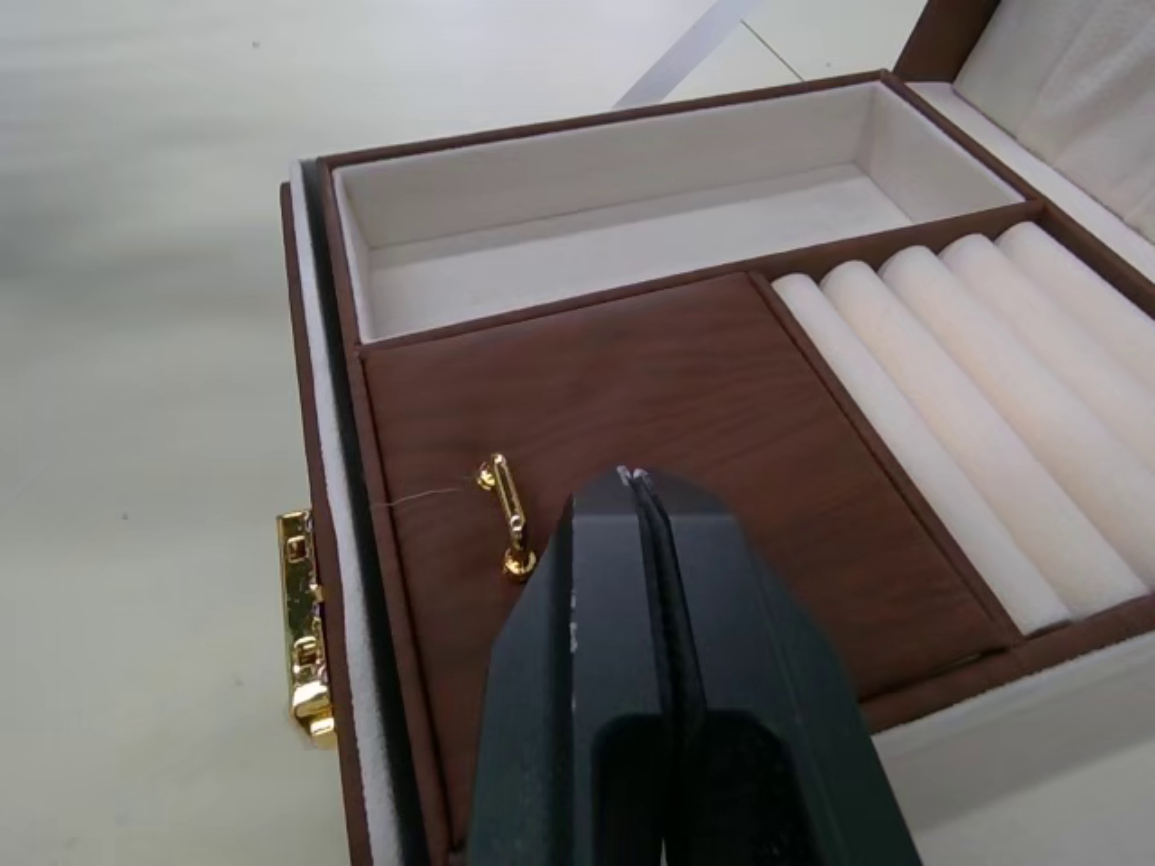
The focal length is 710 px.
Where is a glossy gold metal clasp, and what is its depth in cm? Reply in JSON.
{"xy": [311, 702], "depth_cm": 9.7}
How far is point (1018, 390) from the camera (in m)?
0.128
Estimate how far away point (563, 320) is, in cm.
13.1
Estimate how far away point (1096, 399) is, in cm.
12.7
